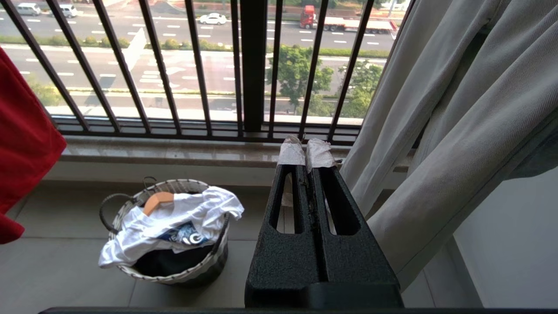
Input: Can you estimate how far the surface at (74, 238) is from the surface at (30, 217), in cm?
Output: 21 cm
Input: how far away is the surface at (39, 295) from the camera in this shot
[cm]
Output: 92 cm
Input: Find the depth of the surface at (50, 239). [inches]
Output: 40 in
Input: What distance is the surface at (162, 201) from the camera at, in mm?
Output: 809 mm
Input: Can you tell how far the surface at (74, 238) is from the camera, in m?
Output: 1.03 m
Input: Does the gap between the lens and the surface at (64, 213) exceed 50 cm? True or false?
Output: true
